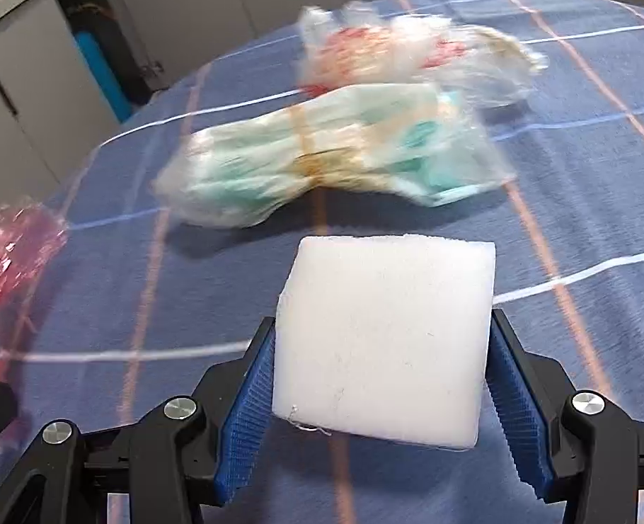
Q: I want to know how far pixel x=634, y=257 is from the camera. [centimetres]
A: 14.4 cm.
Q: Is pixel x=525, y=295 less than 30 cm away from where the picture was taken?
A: Yep.
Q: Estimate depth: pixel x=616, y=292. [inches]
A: Roughly 5.5 in.
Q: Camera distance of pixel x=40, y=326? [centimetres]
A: 20.8 cm.
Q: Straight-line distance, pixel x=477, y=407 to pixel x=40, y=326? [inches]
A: Estimated: 8.9 in.
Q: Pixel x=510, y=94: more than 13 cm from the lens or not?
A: Yep.
